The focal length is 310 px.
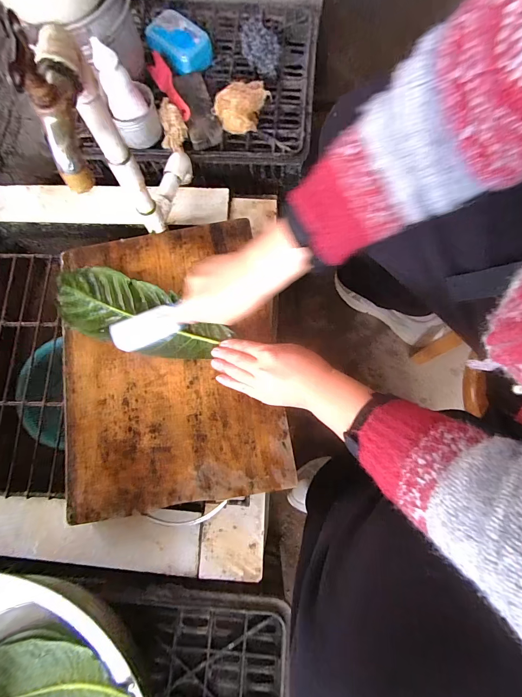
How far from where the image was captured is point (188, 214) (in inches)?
20.72

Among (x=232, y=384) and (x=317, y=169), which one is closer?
(x=317, y=169)

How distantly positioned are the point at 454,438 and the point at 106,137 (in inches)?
17.03

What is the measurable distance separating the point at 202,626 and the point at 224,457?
0.693 feet

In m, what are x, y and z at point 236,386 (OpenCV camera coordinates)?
(-0.032, 0.049, 0.411)

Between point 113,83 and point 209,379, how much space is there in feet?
1.53

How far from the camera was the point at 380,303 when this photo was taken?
0.67 metres

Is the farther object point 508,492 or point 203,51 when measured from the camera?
point 203,51

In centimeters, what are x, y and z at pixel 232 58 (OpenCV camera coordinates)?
(-5.6, -55.6, 60.4)

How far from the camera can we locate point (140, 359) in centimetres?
44.4

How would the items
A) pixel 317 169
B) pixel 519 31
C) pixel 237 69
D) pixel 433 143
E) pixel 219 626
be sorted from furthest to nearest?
pixel 237 69 > pixel 219 626 > pixel 317 169 > pixel 433 143 > pixel 519 31

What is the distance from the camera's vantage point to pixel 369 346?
755 mm

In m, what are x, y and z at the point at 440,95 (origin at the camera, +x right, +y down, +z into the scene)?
(0.120, -0.169, 0.211)

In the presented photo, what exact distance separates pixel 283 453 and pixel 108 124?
41.2 cm

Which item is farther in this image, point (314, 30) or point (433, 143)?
point (314, 30)

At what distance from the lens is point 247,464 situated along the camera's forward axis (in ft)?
1.34

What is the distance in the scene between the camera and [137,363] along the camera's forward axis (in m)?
0.44

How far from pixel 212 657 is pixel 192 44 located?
92.2 centimetres

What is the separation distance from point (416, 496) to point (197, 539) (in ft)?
1.00

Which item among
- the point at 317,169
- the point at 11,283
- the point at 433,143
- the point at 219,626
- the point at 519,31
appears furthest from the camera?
the point at 11,283

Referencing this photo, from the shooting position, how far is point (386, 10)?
3.622 ft

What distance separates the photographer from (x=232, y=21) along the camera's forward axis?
0.62 metres

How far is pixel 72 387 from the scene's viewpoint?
1.436 ft
